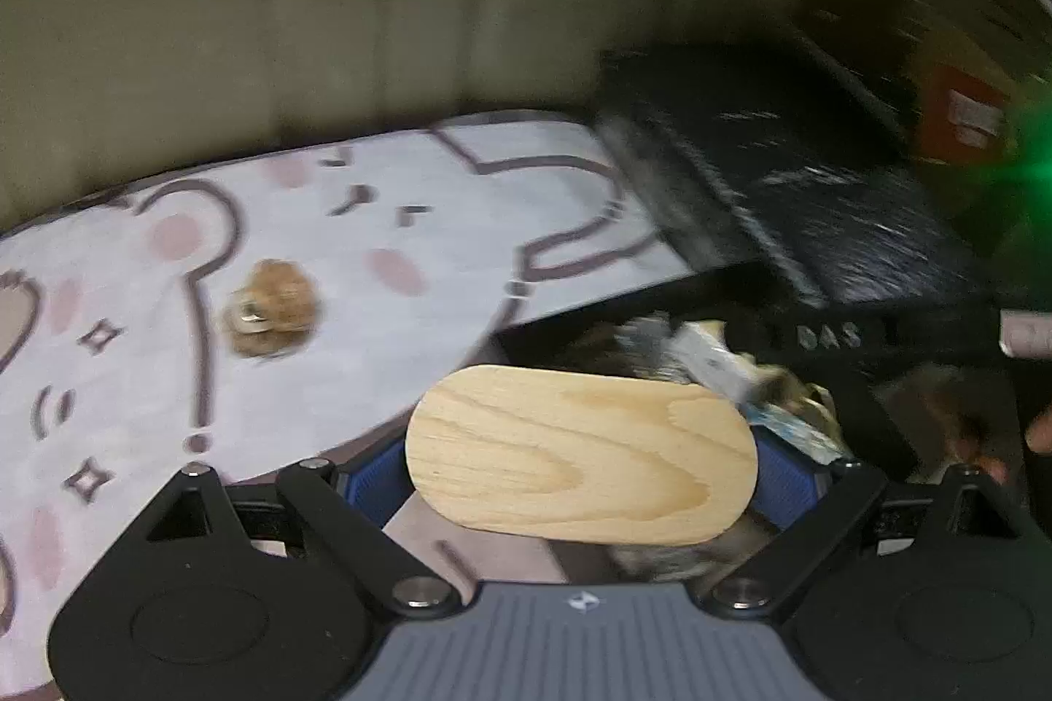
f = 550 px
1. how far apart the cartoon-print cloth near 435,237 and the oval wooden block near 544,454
0.278 m
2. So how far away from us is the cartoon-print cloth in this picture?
0.372 m
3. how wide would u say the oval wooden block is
0.040 m
